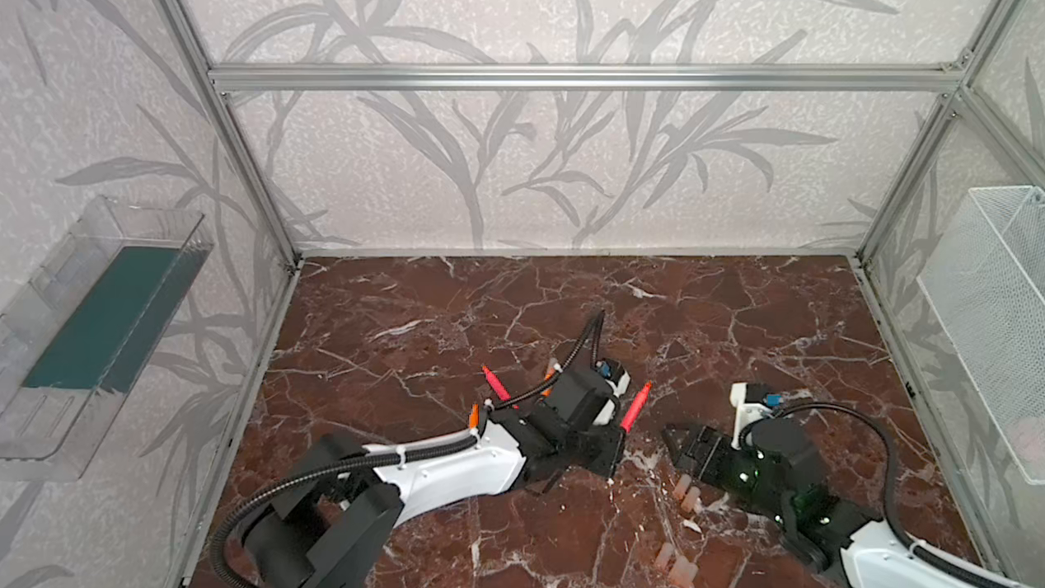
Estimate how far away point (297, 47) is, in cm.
94.3
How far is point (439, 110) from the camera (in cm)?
103.6
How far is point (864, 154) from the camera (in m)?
1.111
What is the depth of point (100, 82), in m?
0.766
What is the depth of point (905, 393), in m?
1.045
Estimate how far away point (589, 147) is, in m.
1.100
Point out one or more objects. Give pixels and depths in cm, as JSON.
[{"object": "aluminium frame horizontal bar", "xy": [222, 77], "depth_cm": 95.4}]
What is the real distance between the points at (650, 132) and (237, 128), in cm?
70.8
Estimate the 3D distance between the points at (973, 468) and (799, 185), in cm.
56.8
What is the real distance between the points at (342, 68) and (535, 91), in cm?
30.9
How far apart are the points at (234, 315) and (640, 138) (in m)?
0.797
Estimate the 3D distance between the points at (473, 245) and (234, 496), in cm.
63.0
